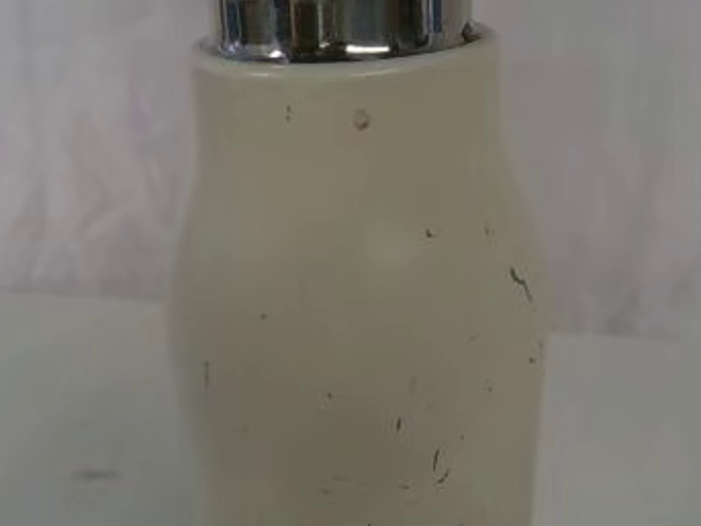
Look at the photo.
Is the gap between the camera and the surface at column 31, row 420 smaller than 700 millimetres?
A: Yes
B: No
A
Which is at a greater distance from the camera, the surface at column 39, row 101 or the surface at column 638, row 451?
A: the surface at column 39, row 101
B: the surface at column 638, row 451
A
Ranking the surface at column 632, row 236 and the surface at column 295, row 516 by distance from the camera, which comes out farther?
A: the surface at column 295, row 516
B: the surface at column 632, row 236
B
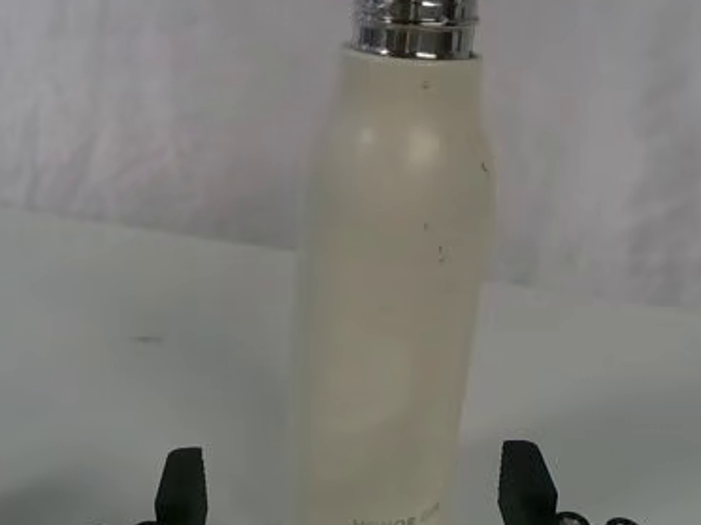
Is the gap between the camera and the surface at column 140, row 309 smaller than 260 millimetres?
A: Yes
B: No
B
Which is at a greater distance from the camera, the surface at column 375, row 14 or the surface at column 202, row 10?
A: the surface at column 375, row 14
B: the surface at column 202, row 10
B
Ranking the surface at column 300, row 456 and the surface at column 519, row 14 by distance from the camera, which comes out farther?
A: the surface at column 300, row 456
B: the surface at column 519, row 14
B
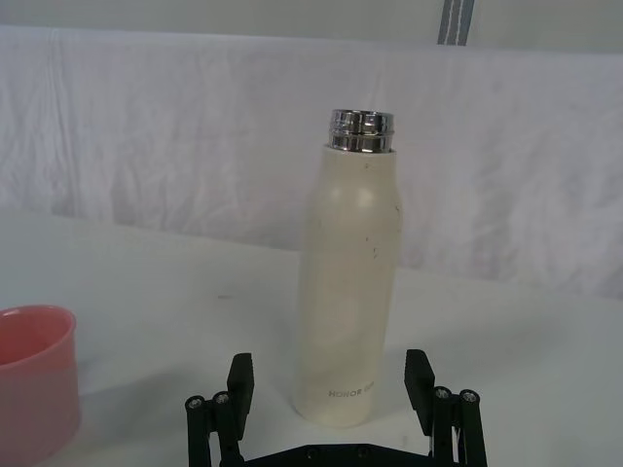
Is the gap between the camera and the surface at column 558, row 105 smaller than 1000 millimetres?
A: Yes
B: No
A
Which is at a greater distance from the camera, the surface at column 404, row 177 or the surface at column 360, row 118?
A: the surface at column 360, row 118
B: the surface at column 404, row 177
B
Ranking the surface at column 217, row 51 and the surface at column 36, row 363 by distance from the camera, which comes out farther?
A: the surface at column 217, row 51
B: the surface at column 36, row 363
A
